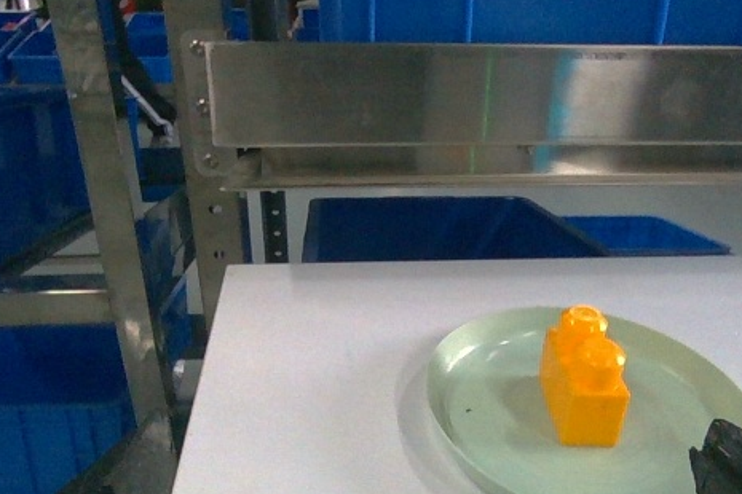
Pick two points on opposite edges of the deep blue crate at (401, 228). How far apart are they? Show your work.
True size ≈ 37.1 cm
Opposite edges: (306, 230), (568, 226)
Size in the image = √((568 - 306)² + (230 - 226)²) = 262 px
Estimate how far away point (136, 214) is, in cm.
59.8
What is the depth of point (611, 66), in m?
0.453
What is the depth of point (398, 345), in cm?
43.6
